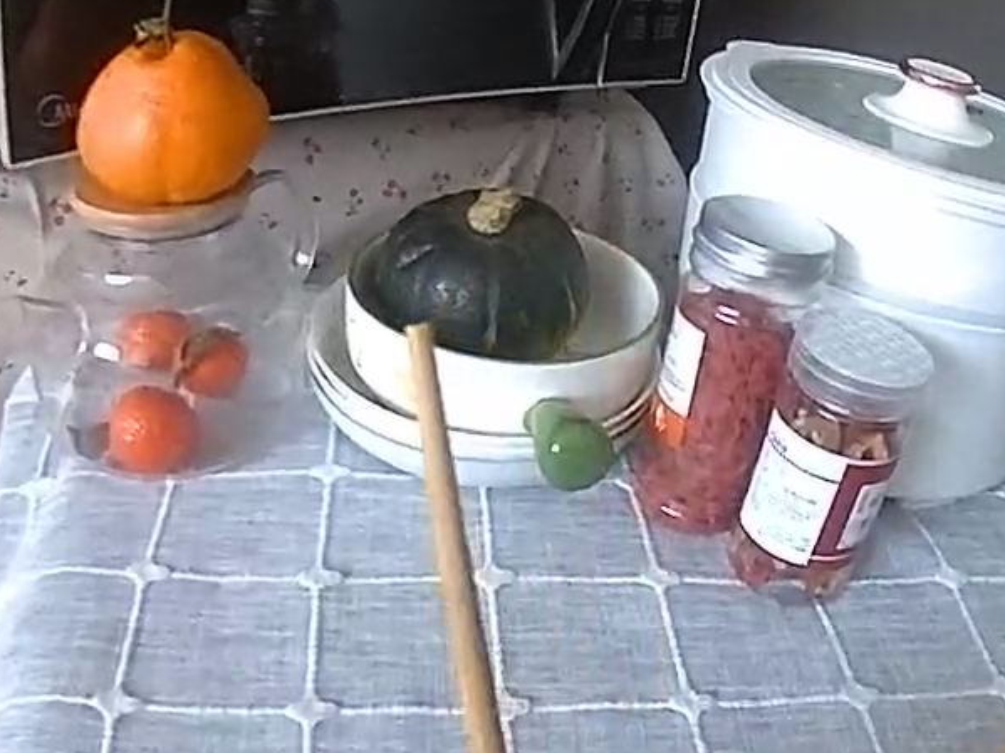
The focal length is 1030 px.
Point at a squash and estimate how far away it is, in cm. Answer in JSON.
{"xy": [489, 262], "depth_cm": 44.7}
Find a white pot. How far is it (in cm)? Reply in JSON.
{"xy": [955, 202], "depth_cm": 39.8}
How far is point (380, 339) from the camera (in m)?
0.443
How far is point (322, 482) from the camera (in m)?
0.466
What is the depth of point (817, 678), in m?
0.419
